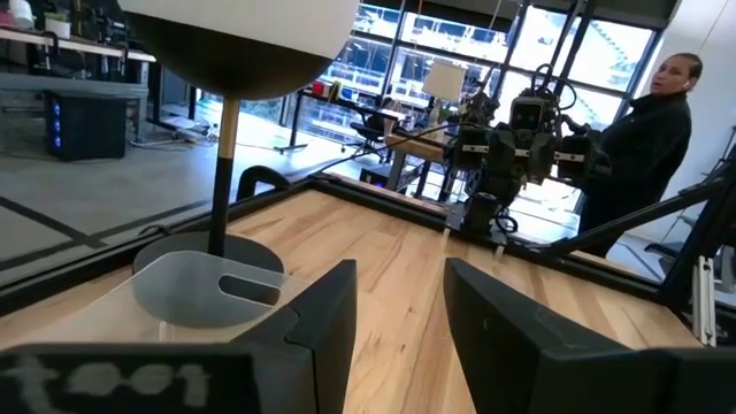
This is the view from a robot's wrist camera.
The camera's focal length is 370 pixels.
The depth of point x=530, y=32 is 11 ft.
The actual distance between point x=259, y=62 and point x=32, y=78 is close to 12 ft.
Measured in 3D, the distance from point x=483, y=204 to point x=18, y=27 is 12 ft.
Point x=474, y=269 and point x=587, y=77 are 14 ft apart.
